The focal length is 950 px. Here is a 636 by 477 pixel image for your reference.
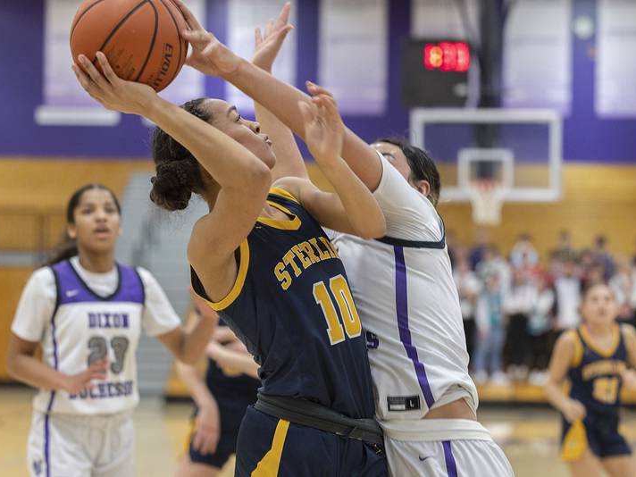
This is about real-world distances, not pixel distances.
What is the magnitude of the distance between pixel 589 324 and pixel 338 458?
3819 mm

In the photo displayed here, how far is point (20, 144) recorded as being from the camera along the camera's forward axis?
657 inches

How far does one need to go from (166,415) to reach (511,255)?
5543 millimetres

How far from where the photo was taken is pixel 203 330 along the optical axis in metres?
4.28

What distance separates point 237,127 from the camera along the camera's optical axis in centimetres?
263

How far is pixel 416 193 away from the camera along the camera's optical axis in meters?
2.83

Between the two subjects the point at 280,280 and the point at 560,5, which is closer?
the point at 280,280

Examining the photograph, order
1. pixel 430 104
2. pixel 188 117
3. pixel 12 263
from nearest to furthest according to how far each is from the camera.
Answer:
pixel 188 117 → pixel 430 104 → pixel 12 263

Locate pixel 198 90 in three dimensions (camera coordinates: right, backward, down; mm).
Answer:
(-2030, -16206, -2518)

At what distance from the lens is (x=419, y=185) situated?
3110mm

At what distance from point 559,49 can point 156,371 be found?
852 cm

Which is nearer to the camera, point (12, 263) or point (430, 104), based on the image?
point (430, 104)

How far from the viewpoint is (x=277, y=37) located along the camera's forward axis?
3102 mm

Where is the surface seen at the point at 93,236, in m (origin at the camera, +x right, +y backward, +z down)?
(-0.99, -4.21, -0.01)

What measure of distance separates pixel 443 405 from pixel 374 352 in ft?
0.82

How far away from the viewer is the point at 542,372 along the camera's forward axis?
1228 centimetres

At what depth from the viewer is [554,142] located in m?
12.9

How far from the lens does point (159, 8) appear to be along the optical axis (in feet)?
8.53

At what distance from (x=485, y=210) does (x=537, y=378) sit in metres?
2.42

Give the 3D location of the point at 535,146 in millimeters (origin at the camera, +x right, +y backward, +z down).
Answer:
(2996, -13032, -1273)

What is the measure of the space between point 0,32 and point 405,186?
15.4 metres

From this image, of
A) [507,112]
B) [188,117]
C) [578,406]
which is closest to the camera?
[188,117]

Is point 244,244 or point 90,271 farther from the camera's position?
point 90,271
